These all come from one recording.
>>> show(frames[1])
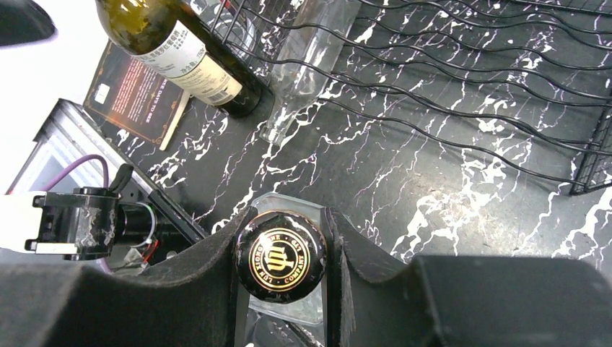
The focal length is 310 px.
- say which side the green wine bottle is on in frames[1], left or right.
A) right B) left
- B) left
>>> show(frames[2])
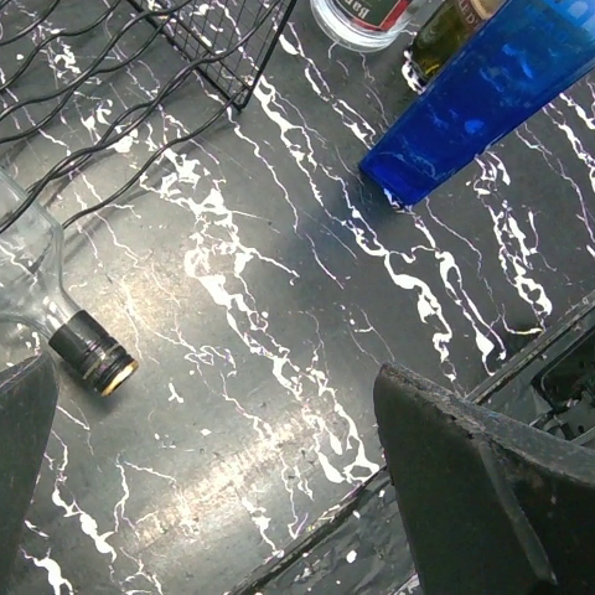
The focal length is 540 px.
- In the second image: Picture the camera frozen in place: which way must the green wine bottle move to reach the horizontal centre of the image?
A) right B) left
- B) left
